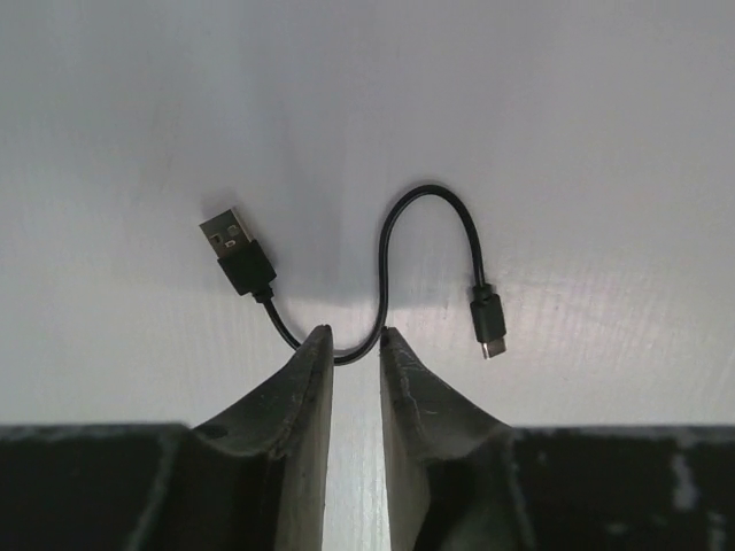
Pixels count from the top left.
which farther point (25, 317) or point (262, 29) ... point (25, 317)
point (377, 251) observed depth ... 6 inches
camera depth of point (498, 284) ... 6 inches
point (262, 29) ↔ point (40, 282) distance ... 5 inches
distance from camera to point (462, 338) ... 7 inches
point (637, 297) depth from viewpoint ... 6 inches
point (25, 317) to point (377, 251) dist ... 5 inches
